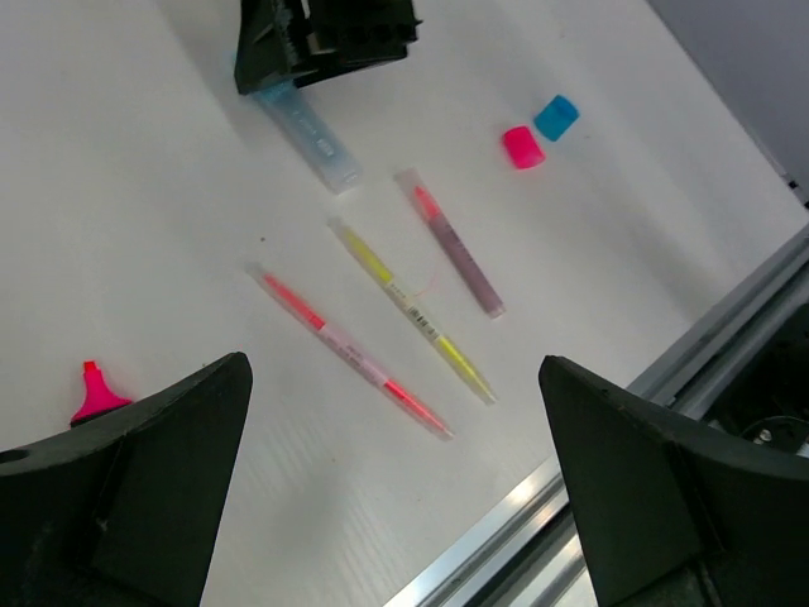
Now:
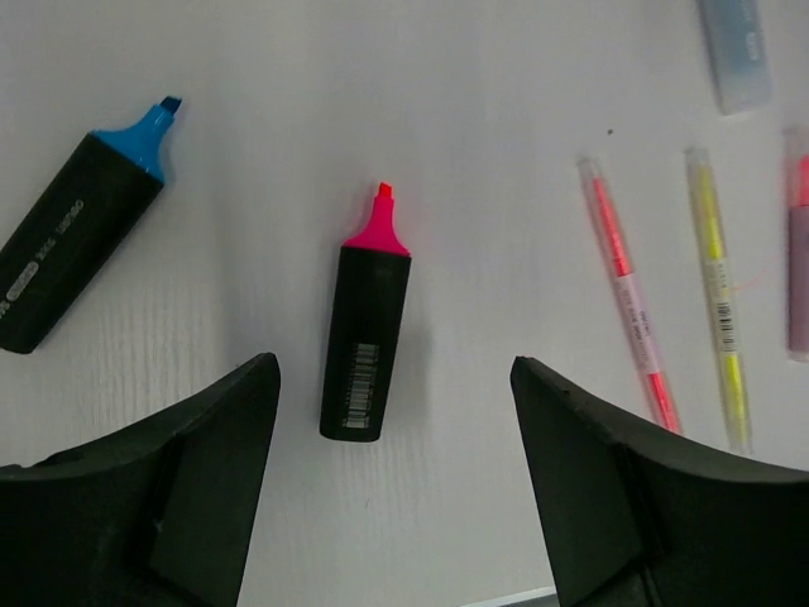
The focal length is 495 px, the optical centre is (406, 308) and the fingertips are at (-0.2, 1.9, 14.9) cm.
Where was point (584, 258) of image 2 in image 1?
[286, 330]
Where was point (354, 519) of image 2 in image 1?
out of view
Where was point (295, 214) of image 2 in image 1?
[22, 421]
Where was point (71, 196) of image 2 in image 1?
out of view
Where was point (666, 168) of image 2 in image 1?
[318, 241]
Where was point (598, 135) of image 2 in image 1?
[255, 245]
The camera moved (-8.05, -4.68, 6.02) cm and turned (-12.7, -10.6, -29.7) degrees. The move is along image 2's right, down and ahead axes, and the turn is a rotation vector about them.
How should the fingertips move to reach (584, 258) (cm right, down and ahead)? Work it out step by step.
In image 1: (286, 330)
Lens distortion: small
Corrected for the turn = (286, 330) rotated by (12.7, 10.6, 29.7) degrees = (407, 185)
Parallax in x = 407 − 584 = -177 px
Pixels from centre = 407 − 406 = 1 px
Depth = (focal length × move right − pixels from centre × move ahead) ÷ parallax = (495 × (-8.05) − 1 × 6.02) ÷ (-177) = (-3984.75 − 6.02) ÷ (-177) = -3990.77 ÷ (-177) = 22.5 cm
Right of the camera = (x − centre x) × depth ÷ focal length = (584 − 406) × 22.5 ÷ 495 = 8.1 cm
Down from the camera = (y − centre y) × depth ÷ focal length = (258 − 308) × 22.5 ÷ 495 = -2.3 cm
Offset = (right, down, depth) − fingertips = (8.1, -2.3, 22.5) − (-0.2, 1.9, 14.9) = (8.3, -4.2, 7.6) cm
Between the fingers? no
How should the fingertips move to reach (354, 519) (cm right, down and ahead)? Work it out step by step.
In image 1: out of view, so can't triangulate
Depth ≈ 19.8 cm
Right of the camera = (x − centre x) × depth ÷ focal length = (354 − 406) × 19.8 ÷ 495 = -2.1 cm
Down from the camera = (y − centre y) × depth ÷ focal length = (519 − 308) × 19.8 ÷ 495 = 8.4 cm
Offset = (right, down, depth) − fingertips = (-2.1, 8.4, 19.8) − (-0.2, 1.9, 14.9) = (-1.9, 6.5, 4.9) cm
Between the fingers? no
